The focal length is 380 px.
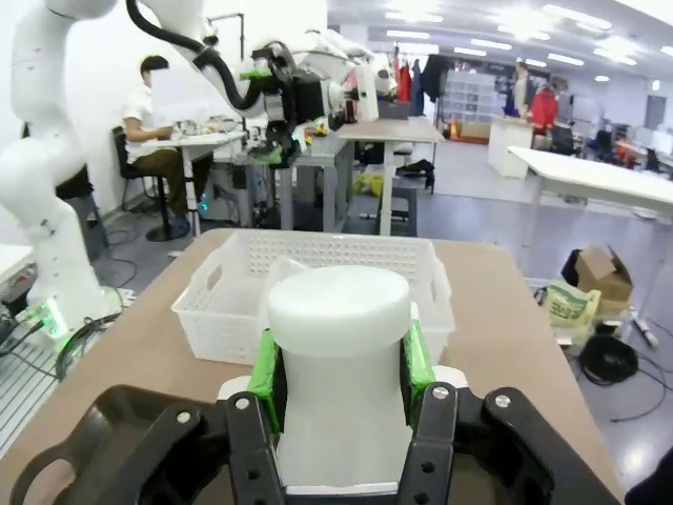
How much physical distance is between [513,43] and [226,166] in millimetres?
4865

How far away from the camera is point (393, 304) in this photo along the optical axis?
119mm

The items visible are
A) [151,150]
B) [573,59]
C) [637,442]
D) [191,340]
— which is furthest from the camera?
[573,59]

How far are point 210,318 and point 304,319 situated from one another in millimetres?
278

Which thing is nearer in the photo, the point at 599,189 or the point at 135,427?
the point at 135,427

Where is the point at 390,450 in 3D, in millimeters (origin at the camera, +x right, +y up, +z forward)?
(20, -69, 128)

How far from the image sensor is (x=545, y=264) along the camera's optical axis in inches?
98.25

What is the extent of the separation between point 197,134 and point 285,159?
2.03m

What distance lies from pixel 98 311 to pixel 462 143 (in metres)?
7.03

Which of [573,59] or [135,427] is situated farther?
[573,59]

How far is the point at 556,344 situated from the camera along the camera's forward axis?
0.42 metres

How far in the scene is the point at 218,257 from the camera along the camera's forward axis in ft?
1.59

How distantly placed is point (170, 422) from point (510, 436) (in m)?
0.09

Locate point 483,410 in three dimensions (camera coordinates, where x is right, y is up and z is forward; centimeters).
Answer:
(4.0, -4.1, 9.4)

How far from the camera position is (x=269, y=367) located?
11.8cm

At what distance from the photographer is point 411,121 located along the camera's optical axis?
8.349ft

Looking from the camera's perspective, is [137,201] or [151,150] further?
[137,201]

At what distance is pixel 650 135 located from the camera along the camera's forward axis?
4.46 metres

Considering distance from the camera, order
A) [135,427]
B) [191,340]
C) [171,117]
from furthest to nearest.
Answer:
[171,117] → [191,340] → [135,427]

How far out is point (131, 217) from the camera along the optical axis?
326.1cm

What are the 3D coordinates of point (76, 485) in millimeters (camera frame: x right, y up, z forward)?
(-230, -197, 237)

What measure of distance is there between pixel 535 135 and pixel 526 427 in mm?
5844

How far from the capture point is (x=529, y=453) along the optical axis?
76 millimetres
